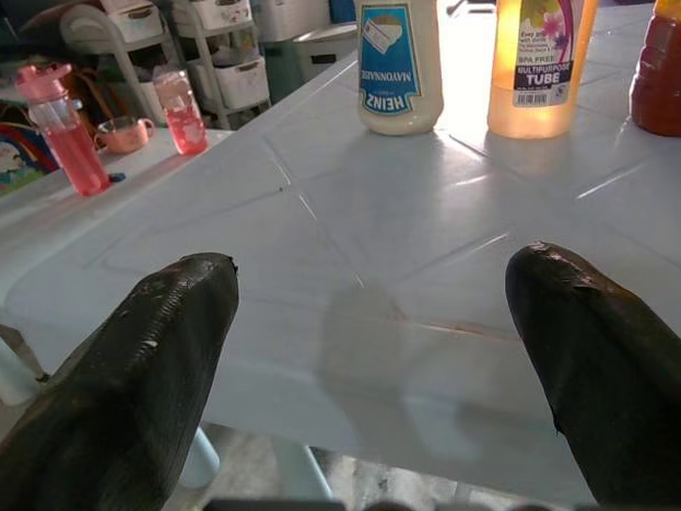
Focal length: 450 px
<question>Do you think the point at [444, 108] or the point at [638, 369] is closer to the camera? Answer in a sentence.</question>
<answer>The point at [638, 369] is closest.</answer>
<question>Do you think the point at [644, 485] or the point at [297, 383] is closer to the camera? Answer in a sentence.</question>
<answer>The point at [644, 485] is closest.</answer>
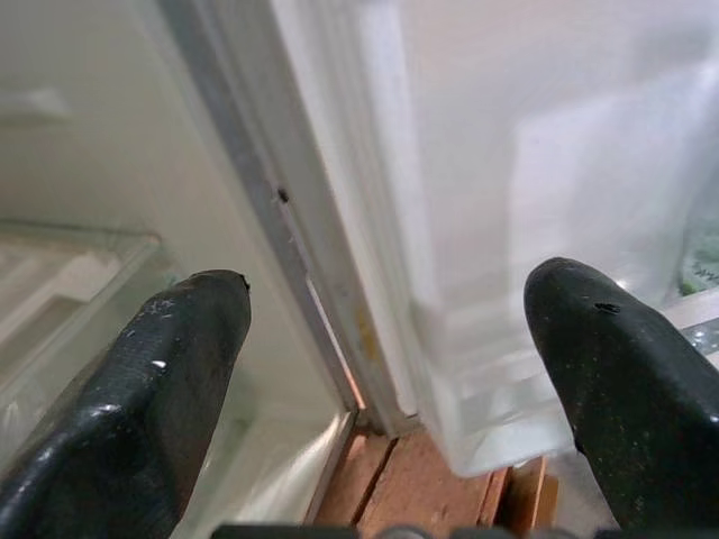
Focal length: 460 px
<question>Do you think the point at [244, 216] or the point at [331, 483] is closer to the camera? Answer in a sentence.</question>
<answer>The point at [244, 216] is closest.</answer>
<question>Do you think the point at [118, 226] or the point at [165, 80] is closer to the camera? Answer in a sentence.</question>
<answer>The point at [165, 80] is closest.</answer>
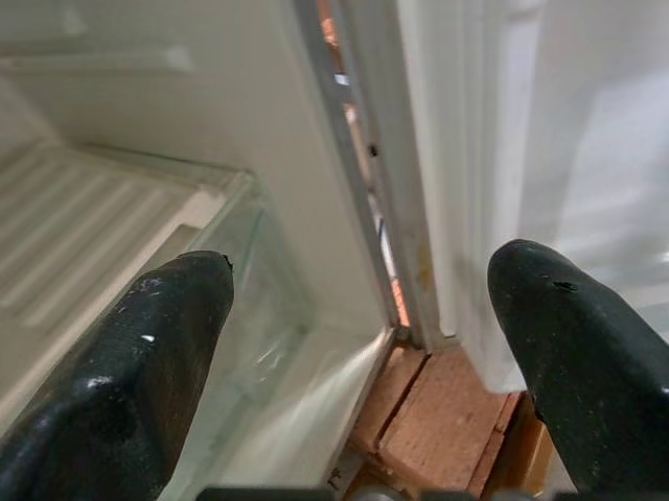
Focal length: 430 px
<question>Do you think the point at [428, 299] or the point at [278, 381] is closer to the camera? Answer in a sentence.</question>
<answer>The point at [428, 299] is closest.</answer>
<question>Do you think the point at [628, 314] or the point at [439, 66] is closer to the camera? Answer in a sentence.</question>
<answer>The point at [628, 314] is closest.</answer>
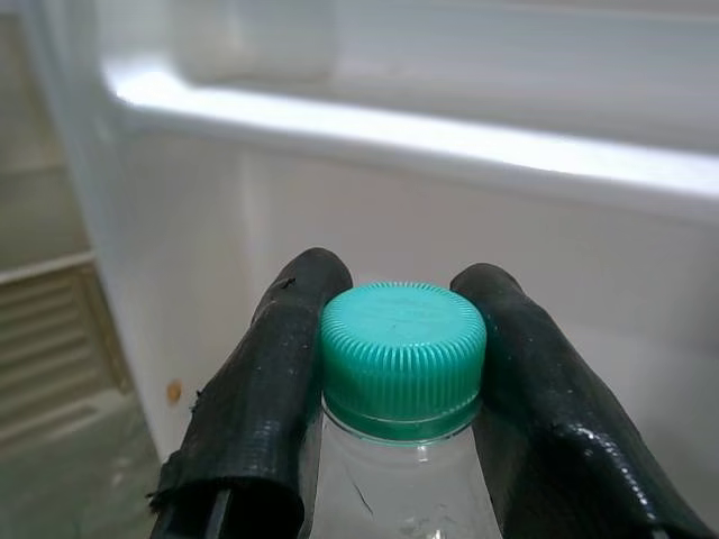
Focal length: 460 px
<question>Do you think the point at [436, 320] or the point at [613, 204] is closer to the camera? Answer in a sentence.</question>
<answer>The point at [436, 320] is closest.</answer>
